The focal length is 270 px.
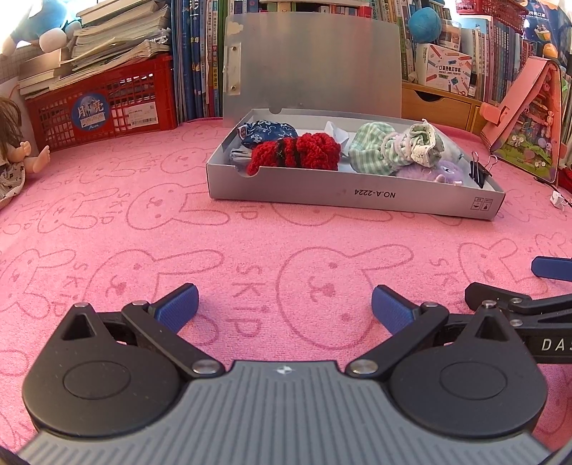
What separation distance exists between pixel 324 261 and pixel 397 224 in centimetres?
8.1

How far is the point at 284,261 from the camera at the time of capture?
183 millimetres

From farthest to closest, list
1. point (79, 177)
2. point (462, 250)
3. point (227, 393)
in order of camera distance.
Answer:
1. point (79, 177)
2. point (462, 250)
3. point (227, 393)

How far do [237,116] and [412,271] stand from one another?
1.220ft

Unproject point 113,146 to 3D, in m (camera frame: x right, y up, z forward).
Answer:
(-0.304, 0.139, 0.387)

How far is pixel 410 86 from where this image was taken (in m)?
0.437

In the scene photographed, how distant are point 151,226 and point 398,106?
43.8cm

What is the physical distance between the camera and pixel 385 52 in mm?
383

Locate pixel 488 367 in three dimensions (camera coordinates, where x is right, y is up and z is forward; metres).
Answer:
(0.053, -0.038, 0.048)

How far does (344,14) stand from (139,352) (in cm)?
55.5

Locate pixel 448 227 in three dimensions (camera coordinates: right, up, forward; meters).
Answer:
(0.151, -0.002, 0.216)

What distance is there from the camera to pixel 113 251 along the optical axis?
183 mm

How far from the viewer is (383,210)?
0.761 ft

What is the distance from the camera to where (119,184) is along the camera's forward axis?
270 millimetres

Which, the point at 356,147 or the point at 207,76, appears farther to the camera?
the point at 207,76

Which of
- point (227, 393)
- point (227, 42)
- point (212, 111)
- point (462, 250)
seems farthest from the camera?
point (212, 111)

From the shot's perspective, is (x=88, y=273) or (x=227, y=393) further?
(x=88, y=273)

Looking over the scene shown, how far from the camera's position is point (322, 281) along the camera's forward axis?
0.169 metres

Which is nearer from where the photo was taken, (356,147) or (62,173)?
(356,147)

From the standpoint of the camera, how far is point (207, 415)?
0.140 ft

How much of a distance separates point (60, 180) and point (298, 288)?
38.5 cm

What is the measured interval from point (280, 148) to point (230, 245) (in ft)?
0.329

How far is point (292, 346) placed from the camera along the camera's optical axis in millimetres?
132
